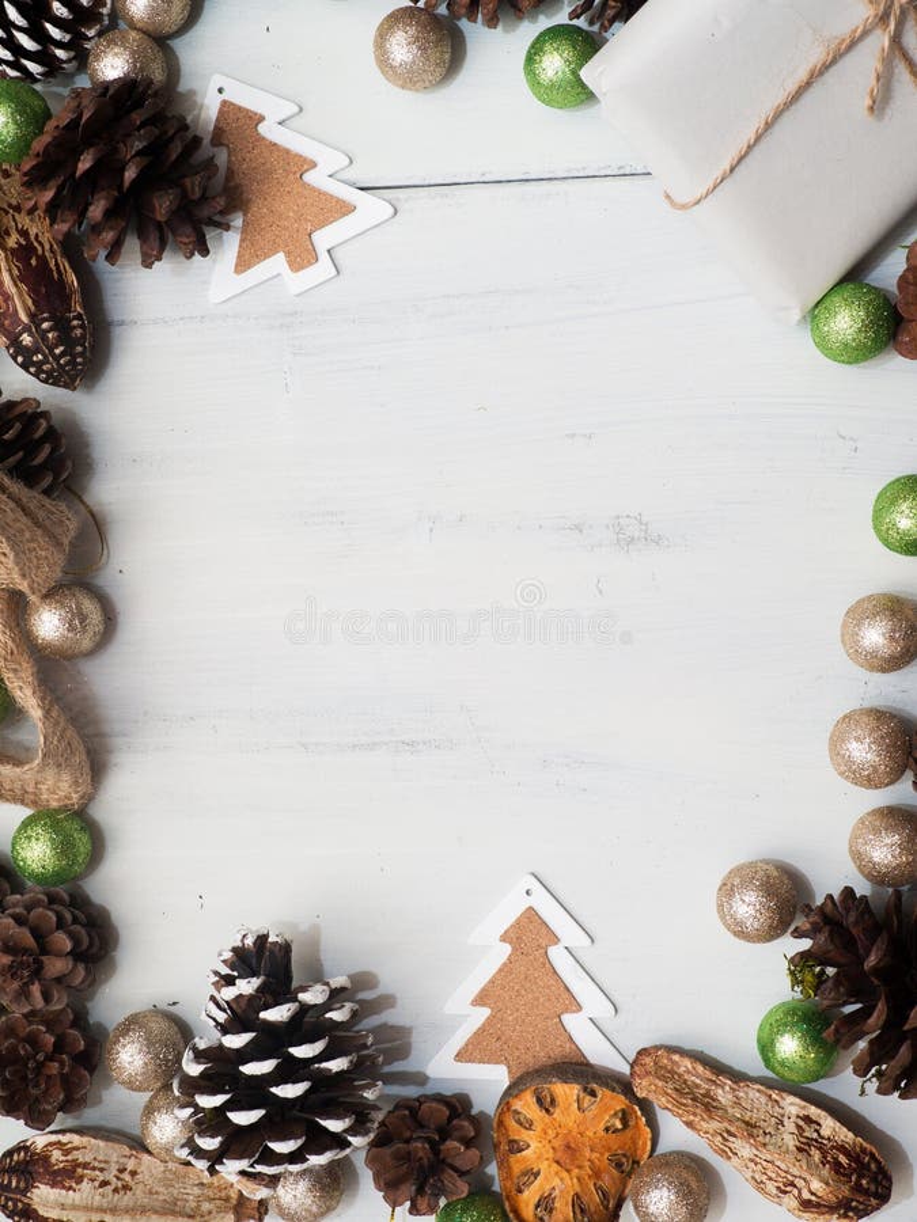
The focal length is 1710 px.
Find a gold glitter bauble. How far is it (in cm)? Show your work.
Position in the image: (757, 902)
Endpoints: (756, 861), (758, 941)
Apparent size = √((758 − 756)² + (941 − 861)²) = 80 px
Actual size ≈ 2.4 cm
Depth = focal length × actual size ÷ apparent size = 1710 × 2.4 ÷ 80 = 51.3 cm
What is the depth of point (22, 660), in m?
0.548
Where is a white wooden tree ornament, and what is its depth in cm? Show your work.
Position in the image: (277, 193)
Endpoints: (228, 76), (313, 285)
Apparent size = √((313 − 228)² + (285 − 76)²) = 226 px
Actual size ≈ 7.1 cm
Depth = focal length × actual size ÷ apparent size = 1710 × 7.1 ÷ 226 = 53.7 cm
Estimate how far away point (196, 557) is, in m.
0.556
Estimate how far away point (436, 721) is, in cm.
54.8
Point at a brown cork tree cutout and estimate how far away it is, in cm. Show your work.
Position in the image: (271, 193)
Endpoints: (224, 99), (307, 266)
Apparent size = √((307 − 224)² + (266 − 99)²) = 186 px
Actual size ≈ 5.9 cm
Depth = focal length × actual size ÷ apparent size = 1710 × 5.9 ÷ 186 = 54.2 cm
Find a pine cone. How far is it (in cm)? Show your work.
Position in the image: (276, 1070)
Endpoints: (265, 1192), (279, 937)
Apparent size = √((279 − 265)² + (1192 − 937)²) = 255 px
Actual size ≈ 7.8 cm
Depth = focal length × actual size ÷ apparent size = 1710 × 7.8 ÷ 255 = 52.3 cm
